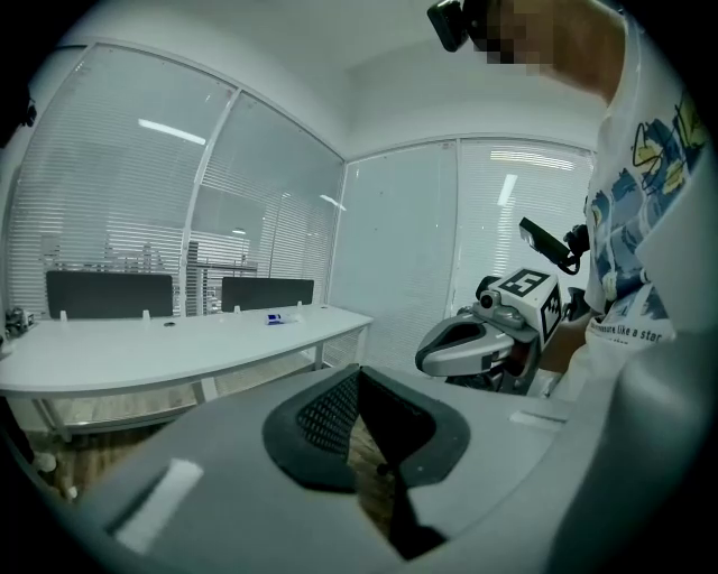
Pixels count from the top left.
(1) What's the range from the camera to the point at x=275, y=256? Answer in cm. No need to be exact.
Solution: 123cm
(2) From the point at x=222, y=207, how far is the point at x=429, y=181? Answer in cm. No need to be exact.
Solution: 149cm
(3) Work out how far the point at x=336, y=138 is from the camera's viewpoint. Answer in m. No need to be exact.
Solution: 1.42m
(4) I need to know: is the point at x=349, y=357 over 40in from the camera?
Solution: yes
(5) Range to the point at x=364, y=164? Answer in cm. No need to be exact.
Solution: 150cm
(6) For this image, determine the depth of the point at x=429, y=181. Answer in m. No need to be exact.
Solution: 1.17m
